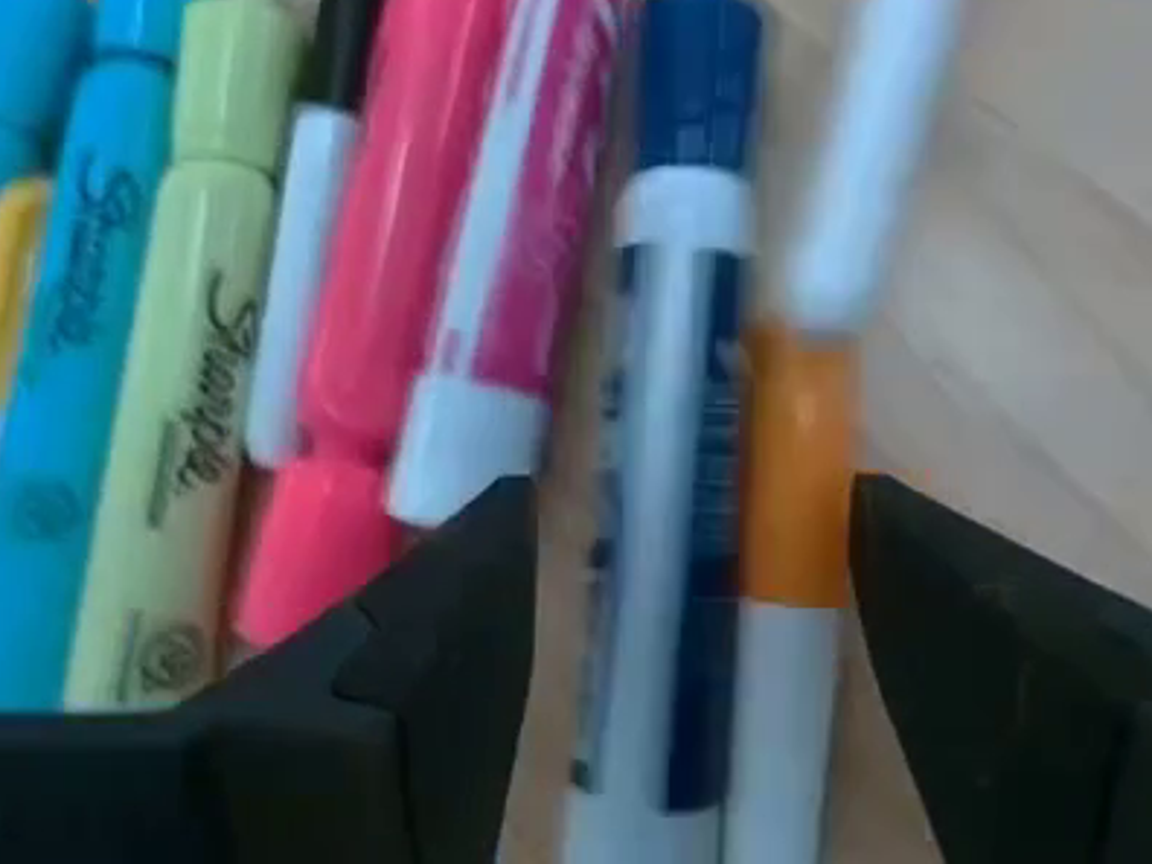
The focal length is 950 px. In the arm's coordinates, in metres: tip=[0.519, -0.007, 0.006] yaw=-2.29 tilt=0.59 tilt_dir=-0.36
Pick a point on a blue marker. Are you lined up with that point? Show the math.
Blue marker: at (676, 370)
Where the gripper would land: (697, 504)
Gap right in the image ~ -0.002 m
Gap up in the image ~ 0.016 m
Image right, in the arm's axes = (cos(yaw), sin(yaw)) = (cos(-2.29), sin(-2.29)) = (-0.659, -0.752)
Image up, in the arm's axes = (-sin(yaw), cos(yaw)) = (0.752, -0.659)
Move = gap right * image right + gap up * image up = -0.002 * (-0.659, -0.752) + 0.016 * (0.752, -0.659) = (0.013, -0.009) m
Target = tip + move = (0.519, -0.007) + (0.013, -0.009) = (0.532, -0.016) m
Length of the move = sqrt(0.013**2 + (-0.009)**2) = 0.016 m
Lined up (within 0.02 m)? 0.016 < 0.02, so yes
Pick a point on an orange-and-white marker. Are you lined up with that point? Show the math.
Orange-and-white marker: at (830, 280)
Where the gripper would land: (697, 504)
Gap right in the image ~ 0.016 m
Gap up in the image ~ 0.027 m
Image right, in the arm's axes = (cos(yaw), sin(yaw)) = (cos(-2.29), sin(-2.29)) = (-0.659, -0.752)
Image up, in the arm's axes = (-sin(yaw), cos(yaw)) = (0.752, -0.659)
Move = gap right * image right + gap up * image up = 0.016 * (-0.659, -0.752) + 0.027 * (0.752, -0.659) = (0.010, -0.030) m
Target = tip + move = (0.519, -0.007) + (0.010, -0.030) = (0.529, -0.037) m
Length of the move = sqrt(0.010**2 + (-0.030)**2) = 0.032 m
Lined up (within 0.02 m)? 0.032 >= 0.02, so no
